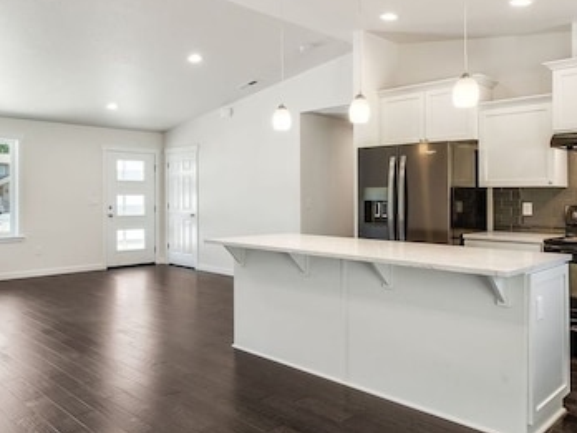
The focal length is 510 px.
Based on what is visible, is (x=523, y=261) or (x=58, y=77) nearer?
(x=523, y=261)

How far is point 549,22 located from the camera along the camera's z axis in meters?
4.37

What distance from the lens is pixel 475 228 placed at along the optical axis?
16.1 ft

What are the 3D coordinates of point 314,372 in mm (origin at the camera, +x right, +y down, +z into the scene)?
(166, 1082, 3648)

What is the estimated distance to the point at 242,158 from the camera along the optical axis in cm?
752

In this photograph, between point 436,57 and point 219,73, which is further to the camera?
point 219,73

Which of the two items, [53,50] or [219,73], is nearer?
[53,50]

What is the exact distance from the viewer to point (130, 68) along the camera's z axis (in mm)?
5707

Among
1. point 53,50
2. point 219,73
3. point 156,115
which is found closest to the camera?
point 53,50

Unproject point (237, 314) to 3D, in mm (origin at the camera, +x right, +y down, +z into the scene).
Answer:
(-426, 793, 4193)

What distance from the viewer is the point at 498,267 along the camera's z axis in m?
2.61

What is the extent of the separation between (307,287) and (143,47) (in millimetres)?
3171

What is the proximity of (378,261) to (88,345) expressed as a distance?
264 centimetres

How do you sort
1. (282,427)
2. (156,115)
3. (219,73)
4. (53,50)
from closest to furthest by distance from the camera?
(282,427) < (53,50) < (219,73) < (156,115)

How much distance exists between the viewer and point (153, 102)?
715 centimetres

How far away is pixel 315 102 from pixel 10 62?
3.57 m

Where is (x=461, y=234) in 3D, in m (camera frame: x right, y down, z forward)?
(1.52, 0.15, 4.68)

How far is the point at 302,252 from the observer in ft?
11.0

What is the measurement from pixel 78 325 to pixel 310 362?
2438 millimetres

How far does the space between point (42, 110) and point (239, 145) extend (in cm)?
288

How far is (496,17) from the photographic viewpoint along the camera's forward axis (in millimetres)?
4281

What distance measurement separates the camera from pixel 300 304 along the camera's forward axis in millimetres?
3722

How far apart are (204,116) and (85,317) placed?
4.06 metres
